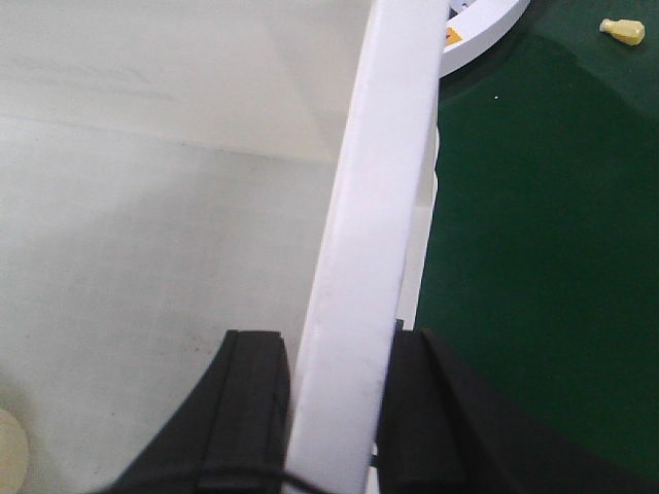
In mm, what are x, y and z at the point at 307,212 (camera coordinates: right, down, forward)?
(-14, -12, 341)

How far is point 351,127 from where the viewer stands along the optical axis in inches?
4.34

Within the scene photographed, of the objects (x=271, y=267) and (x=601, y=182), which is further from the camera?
(x=601, y=182)

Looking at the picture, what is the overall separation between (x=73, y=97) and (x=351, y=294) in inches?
11.88

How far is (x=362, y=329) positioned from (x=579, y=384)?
1.207ft

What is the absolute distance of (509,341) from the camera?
420 millimetres

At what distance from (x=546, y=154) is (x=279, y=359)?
459mm

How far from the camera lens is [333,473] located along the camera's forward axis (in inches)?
3.38

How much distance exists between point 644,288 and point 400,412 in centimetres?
42.1

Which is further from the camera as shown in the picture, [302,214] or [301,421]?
[302,214]

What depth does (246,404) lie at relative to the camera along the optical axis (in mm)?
86

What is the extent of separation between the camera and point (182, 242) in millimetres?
345

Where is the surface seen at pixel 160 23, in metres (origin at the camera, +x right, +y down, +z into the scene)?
(-0.072, -0.089, 0.220)

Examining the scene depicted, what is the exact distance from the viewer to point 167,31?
225 millimetres

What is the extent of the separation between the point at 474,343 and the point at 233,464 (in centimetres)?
37.9

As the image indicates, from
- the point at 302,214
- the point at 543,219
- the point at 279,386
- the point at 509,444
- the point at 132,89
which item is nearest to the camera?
the point at 509,444

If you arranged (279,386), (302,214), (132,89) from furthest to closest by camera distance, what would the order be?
(302,214), (132,89), (279,386)

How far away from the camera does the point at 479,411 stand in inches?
3.16

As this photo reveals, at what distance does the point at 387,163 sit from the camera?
10.7 centimetres

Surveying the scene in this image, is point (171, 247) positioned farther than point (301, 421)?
Yes

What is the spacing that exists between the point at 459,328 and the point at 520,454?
0.370 metres

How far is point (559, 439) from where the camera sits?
0.073 meters

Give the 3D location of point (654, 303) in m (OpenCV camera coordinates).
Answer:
(0.261, 0.059, 0.410)
